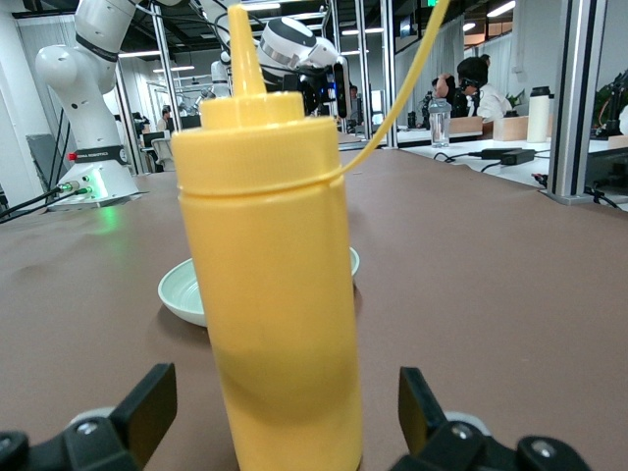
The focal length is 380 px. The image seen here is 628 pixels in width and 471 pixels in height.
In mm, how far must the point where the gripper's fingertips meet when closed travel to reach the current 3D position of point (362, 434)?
52

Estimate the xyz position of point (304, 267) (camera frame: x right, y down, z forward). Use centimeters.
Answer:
(-0.4, 1.0, 13.1)

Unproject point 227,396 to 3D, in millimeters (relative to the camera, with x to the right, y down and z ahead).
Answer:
(-37, 67, 158)

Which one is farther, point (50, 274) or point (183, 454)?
point (50, 274)

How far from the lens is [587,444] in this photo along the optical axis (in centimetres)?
18.2

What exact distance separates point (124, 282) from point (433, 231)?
1.324 feet

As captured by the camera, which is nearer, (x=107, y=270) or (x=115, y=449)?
(x=115, y=449)

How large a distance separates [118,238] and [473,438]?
26.60 inches

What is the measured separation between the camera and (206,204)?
123 mm

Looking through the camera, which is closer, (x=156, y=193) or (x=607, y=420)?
(x=607, y=420)

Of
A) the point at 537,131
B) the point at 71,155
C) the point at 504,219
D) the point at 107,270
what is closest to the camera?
the point at 107,270

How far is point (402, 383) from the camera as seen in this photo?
0.455 feet

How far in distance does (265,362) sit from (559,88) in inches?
26.01

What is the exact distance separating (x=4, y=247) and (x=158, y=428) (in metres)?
0.739

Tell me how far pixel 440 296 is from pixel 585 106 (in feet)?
1.475

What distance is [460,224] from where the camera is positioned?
54.1cm

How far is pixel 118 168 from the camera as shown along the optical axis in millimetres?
1034

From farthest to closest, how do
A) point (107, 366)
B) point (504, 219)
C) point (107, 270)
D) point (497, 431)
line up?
point (504, 219) > point (107, 270) > point (107, 366) > point (497, 431)

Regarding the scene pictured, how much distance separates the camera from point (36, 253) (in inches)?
24.24

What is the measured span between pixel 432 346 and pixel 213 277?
192mm

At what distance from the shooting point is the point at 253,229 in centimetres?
12.2

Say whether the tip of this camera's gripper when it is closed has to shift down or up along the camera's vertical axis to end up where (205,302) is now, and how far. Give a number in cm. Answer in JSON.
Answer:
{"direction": "up", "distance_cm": 3.5}

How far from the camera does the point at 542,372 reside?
23.3 cm

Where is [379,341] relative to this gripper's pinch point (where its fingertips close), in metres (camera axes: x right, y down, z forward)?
(0.057, 0.018, 0.118)

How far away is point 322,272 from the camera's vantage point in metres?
0.136

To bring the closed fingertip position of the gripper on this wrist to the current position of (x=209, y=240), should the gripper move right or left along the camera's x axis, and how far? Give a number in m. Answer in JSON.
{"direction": "left", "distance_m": 0.025}

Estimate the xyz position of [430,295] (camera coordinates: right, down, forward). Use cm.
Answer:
(10.3, 5.3, 34.4)
